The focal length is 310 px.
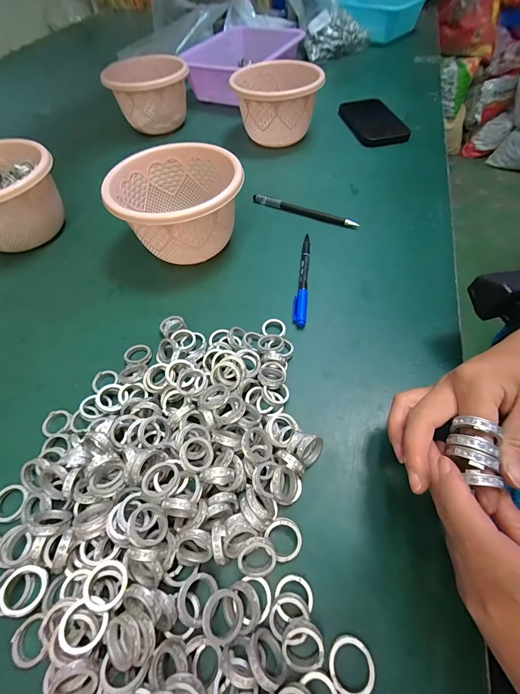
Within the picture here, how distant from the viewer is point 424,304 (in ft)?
1.07

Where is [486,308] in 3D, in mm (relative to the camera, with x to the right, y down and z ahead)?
(185, -31, 246)

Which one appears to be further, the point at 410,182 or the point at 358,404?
the point at 410,182

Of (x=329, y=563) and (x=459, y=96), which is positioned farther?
(x=459, y=96)

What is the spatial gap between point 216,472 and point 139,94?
1.973ft

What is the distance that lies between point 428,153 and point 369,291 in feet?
1.11

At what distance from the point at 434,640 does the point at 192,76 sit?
857mm

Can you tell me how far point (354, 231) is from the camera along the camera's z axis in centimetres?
39.5

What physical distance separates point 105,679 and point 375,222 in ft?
1.58

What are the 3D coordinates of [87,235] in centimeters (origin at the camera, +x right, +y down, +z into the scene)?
(-23.2, -15.1, 41.4)

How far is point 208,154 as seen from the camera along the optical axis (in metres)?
0.36

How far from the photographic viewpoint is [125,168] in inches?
13.71

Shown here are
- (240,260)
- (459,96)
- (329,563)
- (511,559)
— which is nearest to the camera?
(511,559)

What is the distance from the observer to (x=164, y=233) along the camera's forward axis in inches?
12.59

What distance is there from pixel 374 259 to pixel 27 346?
15.61 inches

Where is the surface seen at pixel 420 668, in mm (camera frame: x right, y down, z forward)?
(93, 186, 182)

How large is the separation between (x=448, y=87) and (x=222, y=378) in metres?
2.54

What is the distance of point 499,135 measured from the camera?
6.317 ft

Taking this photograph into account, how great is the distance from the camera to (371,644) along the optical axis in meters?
0.19

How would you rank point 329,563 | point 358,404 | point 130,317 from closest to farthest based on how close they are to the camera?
point 329,563 → point 358,404 → point 130,317

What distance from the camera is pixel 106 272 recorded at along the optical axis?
0.38 meters

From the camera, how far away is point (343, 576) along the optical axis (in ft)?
0.68

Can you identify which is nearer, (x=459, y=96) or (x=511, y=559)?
(x=511, y=559)
